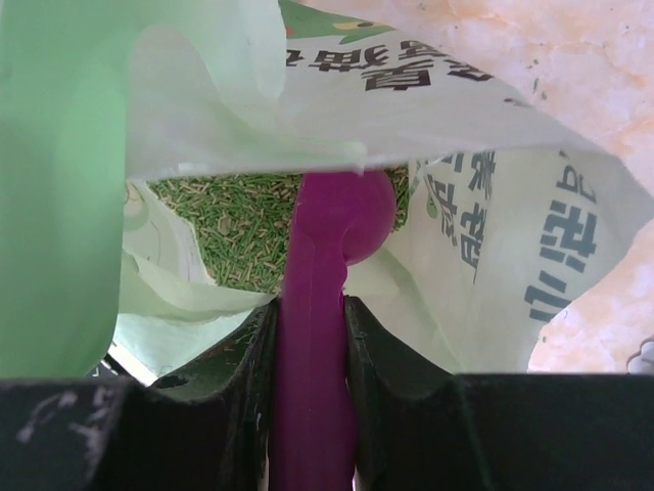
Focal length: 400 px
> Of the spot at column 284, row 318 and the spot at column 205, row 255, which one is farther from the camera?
The spot at column 205, row 255
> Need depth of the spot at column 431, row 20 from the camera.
~28.5 centimetres
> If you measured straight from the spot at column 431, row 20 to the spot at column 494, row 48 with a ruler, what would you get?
~4.8 centimetres
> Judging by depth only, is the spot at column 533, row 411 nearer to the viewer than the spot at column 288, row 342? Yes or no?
Yes
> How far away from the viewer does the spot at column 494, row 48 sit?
~28.1 centimetres
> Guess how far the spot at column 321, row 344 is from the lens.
~11.3 centimetres
